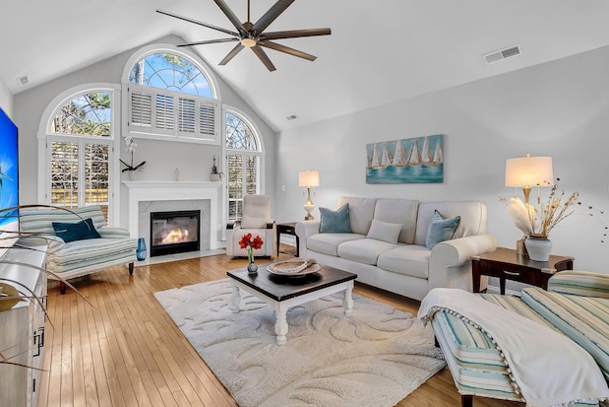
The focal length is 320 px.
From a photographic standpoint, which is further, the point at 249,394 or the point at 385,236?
the point at 385,236

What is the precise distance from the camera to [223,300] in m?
3.26

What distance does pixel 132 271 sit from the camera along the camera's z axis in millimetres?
4210

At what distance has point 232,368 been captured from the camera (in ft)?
6.89

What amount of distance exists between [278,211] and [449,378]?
507cm

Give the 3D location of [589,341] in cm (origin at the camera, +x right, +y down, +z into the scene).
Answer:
(140, 68, 155)

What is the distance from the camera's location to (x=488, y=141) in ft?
11.5

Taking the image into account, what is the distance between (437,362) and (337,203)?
3.13m

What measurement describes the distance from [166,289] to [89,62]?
11.5ft

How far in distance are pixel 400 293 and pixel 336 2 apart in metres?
3.20

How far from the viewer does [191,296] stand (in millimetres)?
3384

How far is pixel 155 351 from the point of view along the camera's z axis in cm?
232

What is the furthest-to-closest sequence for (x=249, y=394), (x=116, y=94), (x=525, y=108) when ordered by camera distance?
(x=116, y=94), (x=525, y=108), (x=249, y=394)

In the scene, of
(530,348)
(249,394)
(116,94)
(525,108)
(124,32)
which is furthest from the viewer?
(116,94)

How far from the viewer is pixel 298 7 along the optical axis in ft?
12.3

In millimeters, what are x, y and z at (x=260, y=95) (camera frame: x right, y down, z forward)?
(-824, -2010, 5866)

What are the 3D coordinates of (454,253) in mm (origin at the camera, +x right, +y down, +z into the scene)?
(1328, 447, 2809)

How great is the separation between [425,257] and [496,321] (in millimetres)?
1411

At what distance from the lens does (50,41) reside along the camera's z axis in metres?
3.32

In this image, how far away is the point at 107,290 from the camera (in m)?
3.58

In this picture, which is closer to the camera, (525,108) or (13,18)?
(13,18)

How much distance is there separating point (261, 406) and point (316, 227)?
2.97 m

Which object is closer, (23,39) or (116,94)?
(23,39)
